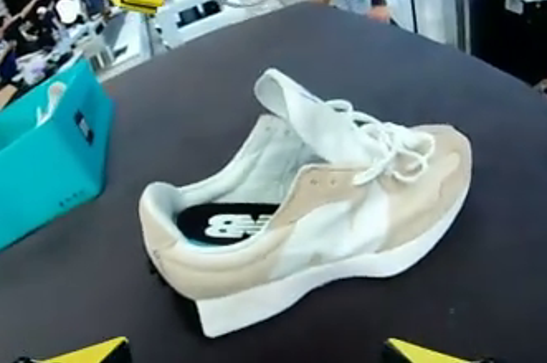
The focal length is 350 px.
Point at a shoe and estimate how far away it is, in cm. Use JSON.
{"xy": [332, 195], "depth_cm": 21.6}
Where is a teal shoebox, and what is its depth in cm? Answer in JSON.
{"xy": [23, 172], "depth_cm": 40.8}
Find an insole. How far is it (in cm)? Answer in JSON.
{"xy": [215, 221], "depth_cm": 25.2}
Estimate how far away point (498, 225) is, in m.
0.259
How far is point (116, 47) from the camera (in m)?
2.811
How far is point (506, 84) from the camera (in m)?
0.395
